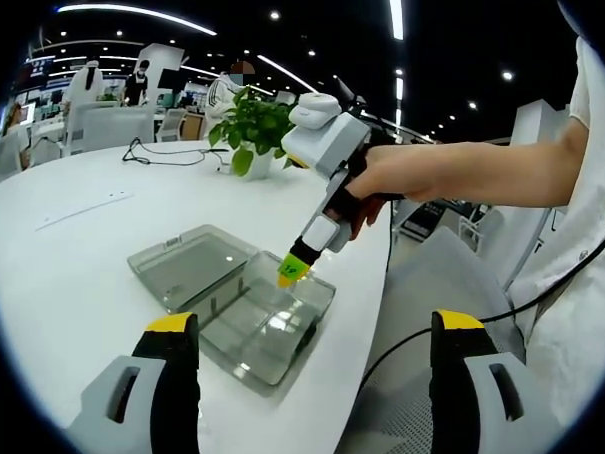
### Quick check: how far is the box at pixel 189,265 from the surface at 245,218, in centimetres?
21.7 centimetres

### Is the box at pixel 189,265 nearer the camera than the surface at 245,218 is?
yep

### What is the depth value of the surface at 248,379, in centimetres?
16.3 centimetres

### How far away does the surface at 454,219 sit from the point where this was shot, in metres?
2.247 metres

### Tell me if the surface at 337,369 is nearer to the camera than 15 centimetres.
nope

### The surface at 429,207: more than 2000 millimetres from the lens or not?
yep

